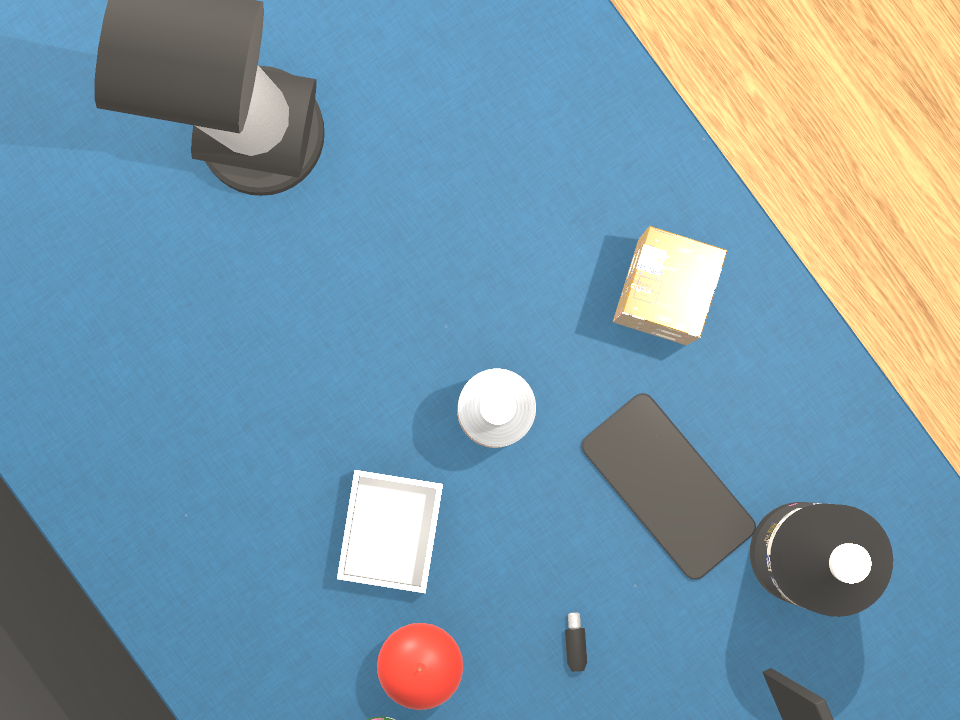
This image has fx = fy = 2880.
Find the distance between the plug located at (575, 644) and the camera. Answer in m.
It's 2.46 metres away.

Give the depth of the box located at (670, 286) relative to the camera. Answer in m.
It's 2.36 metres away.

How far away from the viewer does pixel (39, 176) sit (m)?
Maybe 2.49 metres.

